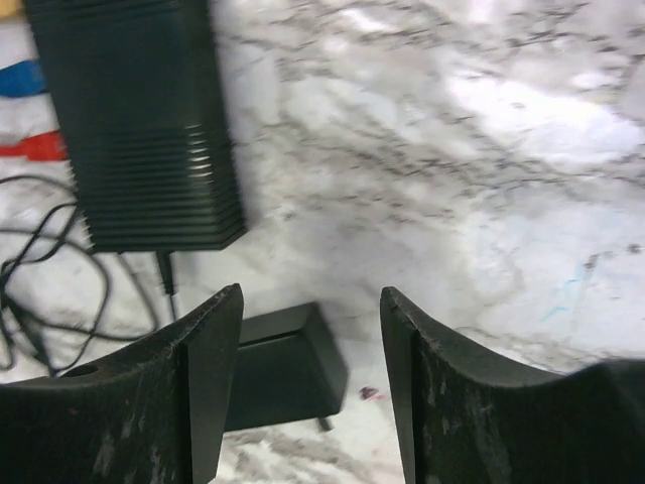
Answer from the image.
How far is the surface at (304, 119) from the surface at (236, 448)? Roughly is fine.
20 cm
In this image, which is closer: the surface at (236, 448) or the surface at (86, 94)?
the surface at (86, 94)
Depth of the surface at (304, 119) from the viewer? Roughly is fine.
17 cm
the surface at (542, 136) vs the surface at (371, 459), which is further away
the surface at (371, 459)
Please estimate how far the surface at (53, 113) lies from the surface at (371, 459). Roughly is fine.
23 cm
